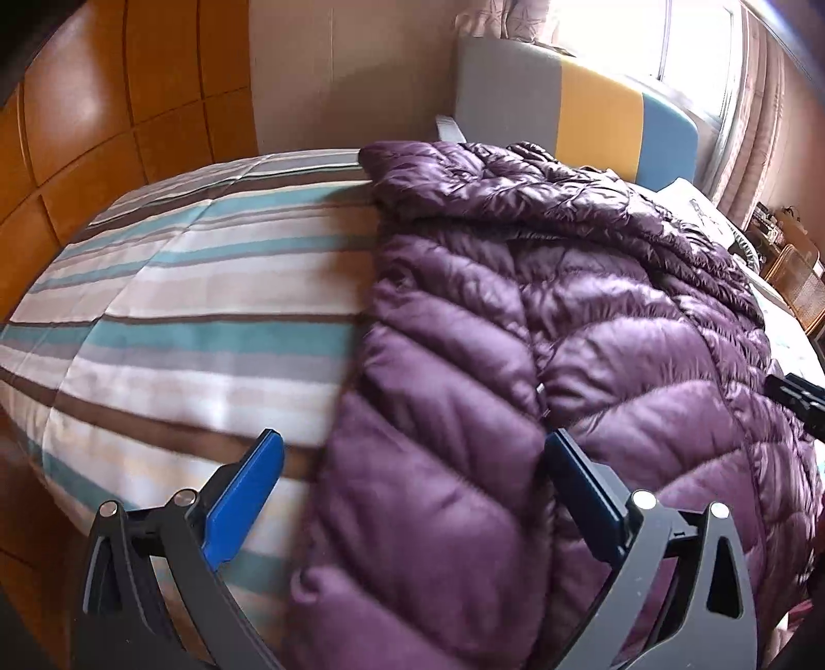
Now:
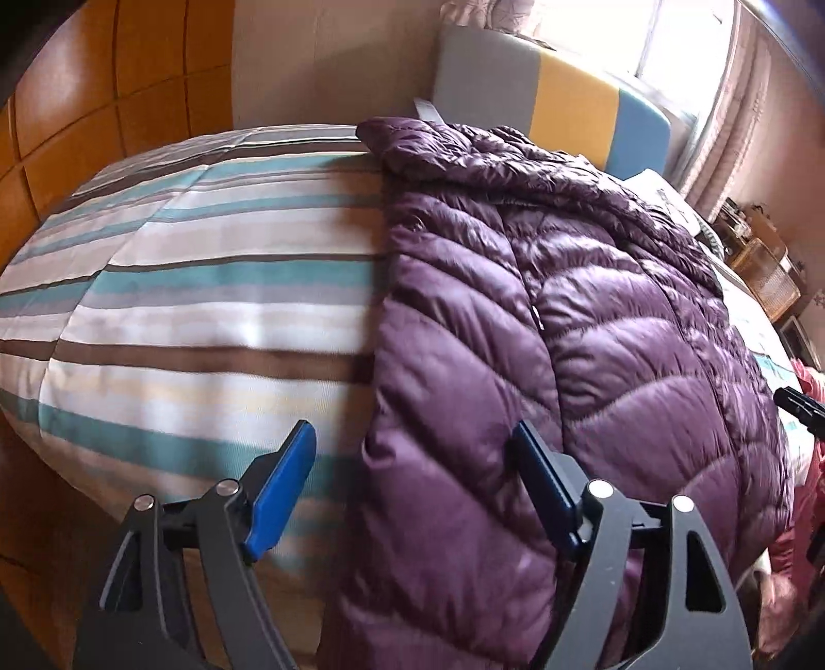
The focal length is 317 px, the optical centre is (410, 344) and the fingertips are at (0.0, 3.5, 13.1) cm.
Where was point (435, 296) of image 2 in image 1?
[400, 391]
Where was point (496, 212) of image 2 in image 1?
[506, 252]
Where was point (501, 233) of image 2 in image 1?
[510, 280]
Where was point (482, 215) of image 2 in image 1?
[488, 258]
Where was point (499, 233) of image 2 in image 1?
[508, 280]
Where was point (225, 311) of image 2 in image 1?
[196, 383]
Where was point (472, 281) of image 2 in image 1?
[459, 358]
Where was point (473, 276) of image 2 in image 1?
[460, 352]
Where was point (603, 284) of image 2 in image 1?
[630, 344]
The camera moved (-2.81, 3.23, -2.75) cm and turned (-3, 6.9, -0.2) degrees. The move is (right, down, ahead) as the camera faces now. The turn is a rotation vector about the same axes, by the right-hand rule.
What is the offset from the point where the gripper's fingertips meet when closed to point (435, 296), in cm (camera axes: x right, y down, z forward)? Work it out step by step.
In image 1: (400, 391)
Lens distortion: small
Without the rotation = (400, 391) rotated by (3, -6.9, 0.2) degrees = (361, 374)
Parallax in y = 374 - 296 = 78 px
Pixels from centre = 374 - 344 = 30 px
Depth = (focal length * move down - pixels from centre * move ahead) / parallax = (317 * 3.23 - 30 * (-2.75)) / 78 = (1023.91 - (-82.5)) / 78 = 1106.41 / 78 = 14.2 cm
Right of the camera = (x - centre x) * depth / focal length = (435 - 410) * 14.2 / 317 = 1.1 cm
Down from the camera = (y - centre y) * depth / focal length = (296 - 344) * 14.2 / 317 = -2.2 cm
Offset = (right, down, depth) - fingertips = (1.1, -2.2, 14.2) - (0.0, 3.5, 13.1) = (1.1, -5.7, 1.1) cm
If I closed now, would that point be between the fingertips? no
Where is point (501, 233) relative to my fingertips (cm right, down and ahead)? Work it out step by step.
In image 1: (510, 280)
Lens distortion: too large to triangulate
Depth by eye: about 21.5 cm
Right of the camera: about 6.6 cm
Down from the camera: about -8.1 cm
Offset = (right, down, depth) - fingertips = (6.6, -8.1, 21.5) - (0.0, 3.5, 13.1) = (6.6, -11.6, 8.4) cm
If I closed now, would that point be between the fingertips? no
